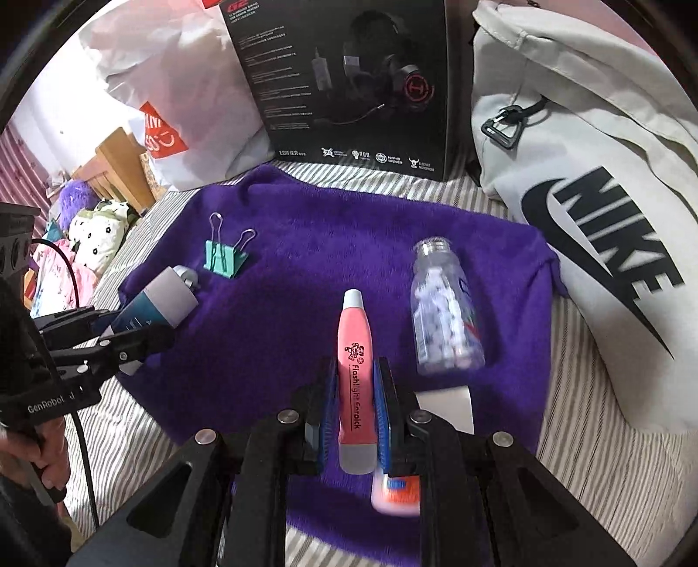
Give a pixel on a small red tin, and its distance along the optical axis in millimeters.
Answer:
[395, 495], 103 millimeters

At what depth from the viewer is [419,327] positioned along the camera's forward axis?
14.8 centimetres

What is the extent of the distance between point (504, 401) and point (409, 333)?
0.07m

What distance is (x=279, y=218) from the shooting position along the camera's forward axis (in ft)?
0.74

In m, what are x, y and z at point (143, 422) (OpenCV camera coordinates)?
(-0.184, 0.110, 0.160)

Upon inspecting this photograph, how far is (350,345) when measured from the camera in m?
0.12

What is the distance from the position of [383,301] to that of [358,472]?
0.11 meters

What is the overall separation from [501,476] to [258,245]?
232 millimetres

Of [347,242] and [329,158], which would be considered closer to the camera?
[347,242]

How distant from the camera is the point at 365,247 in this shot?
7.93 inches

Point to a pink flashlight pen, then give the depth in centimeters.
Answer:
(356,349), 12.0 centimeters

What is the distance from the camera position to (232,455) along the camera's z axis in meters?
0.06

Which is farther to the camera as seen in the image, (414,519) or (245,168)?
(245,168)

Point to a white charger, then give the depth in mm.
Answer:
(445, 404), 117 mm

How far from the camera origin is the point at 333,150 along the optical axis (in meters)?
0.26

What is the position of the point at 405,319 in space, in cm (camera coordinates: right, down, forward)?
(3.3, 1.4, 16.9)

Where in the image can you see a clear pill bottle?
(445, 310)

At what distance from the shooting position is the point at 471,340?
0.395 ft

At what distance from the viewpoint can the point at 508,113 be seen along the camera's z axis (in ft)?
0.46

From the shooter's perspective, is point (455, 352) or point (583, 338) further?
point (583, 338)

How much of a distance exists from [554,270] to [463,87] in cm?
16.4
